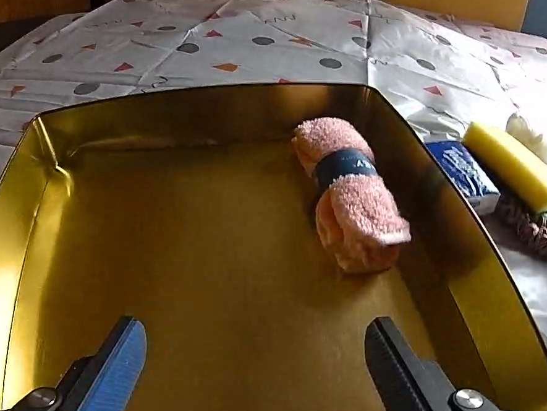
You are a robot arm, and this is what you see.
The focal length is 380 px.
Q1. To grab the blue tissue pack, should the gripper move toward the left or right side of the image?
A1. right

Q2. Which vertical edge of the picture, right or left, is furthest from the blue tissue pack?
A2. left

